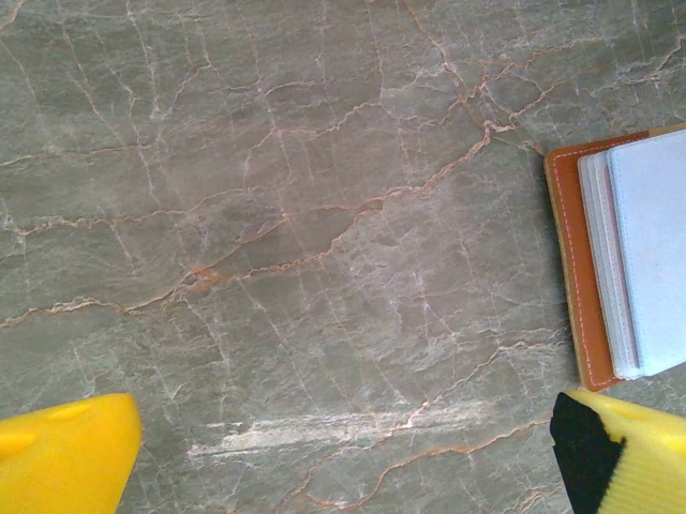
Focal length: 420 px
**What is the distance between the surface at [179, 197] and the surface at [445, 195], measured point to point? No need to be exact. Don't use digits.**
Ten centimetres

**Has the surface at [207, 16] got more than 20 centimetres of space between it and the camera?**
No

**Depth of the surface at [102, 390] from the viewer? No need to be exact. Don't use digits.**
Fourteen centimetres

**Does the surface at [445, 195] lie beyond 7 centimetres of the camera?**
Yes

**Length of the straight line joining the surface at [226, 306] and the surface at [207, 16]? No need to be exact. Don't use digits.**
Ten centimetres

